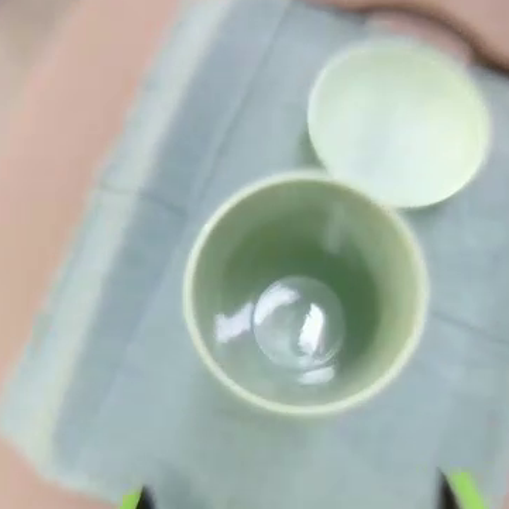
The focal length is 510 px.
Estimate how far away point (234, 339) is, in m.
0.335
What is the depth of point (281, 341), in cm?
33.5
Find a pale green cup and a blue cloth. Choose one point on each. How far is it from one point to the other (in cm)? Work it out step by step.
Pale green cup: at (306, 289), depth: about 33.9 cm
Blue cloth: at (112, 405), depth: about 33.0 cm
Gap across the image: about 15.1 cm
Depth gap = 33.9 - 33.0 = 0.9 cm
Straight-line distance = sqrt(gap across the image^2 + depth gap^2) = sqrt(15.1^2 + 0.9^2) = 15.1 cm
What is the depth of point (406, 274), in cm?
19.0
